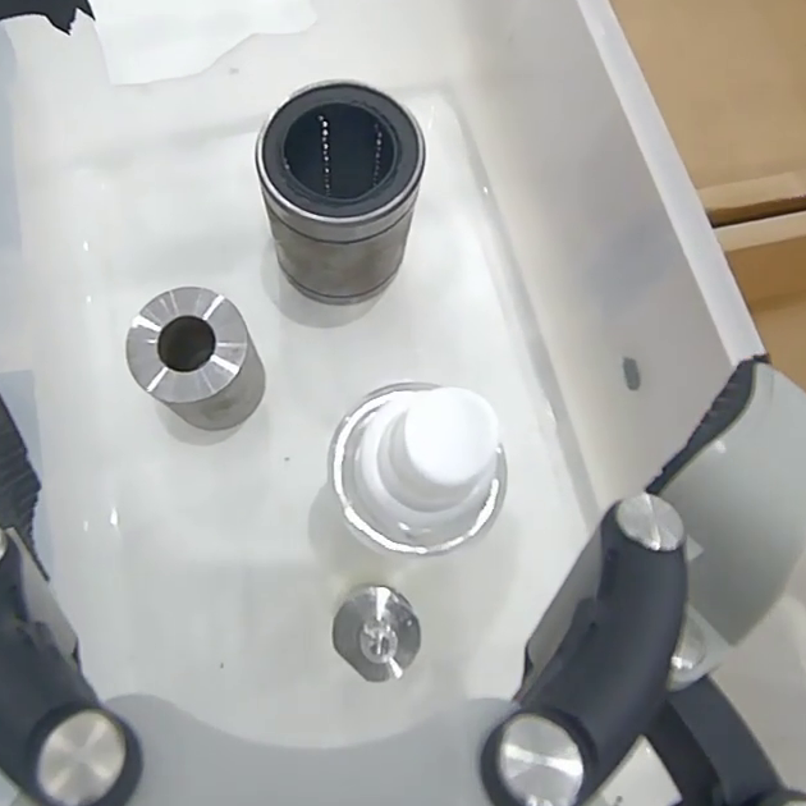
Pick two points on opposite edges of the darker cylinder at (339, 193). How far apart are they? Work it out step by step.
Actual span ≈ 4.5 cm
Edge pixels: (262, 193), (416, 193)
Span in pixels = 416 - 262 = 154 px
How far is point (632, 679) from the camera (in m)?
0.067
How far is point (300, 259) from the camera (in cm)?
20.9
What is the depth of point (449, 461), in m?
0.090
